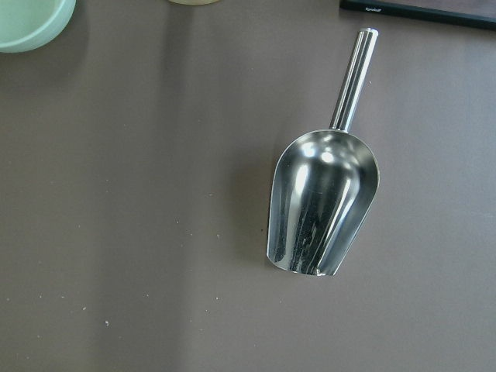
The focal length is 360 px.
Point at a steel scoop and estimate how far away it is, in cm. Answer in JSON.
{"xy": [326, 176], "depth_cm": 34.8}
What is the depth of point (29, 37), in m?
0.309
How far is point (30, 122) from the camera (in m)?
0.364
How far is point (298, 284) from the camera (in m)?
0.369
